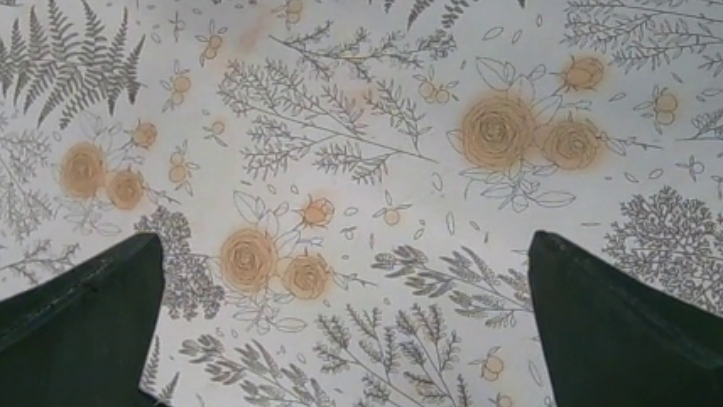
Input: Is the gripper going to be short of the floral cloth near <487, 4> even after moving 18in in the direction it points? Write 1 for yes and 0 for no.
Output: 0
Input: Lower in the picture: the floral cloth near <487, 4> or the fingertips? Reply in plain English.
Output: In the picture, the fingertips appear lower than the floral cloth near <487, 4>.
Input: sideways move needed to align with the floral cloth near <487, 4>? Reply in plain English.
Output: To be in line with the floral cloth near <487, 4>, the fingertips should slide 3.1in right.
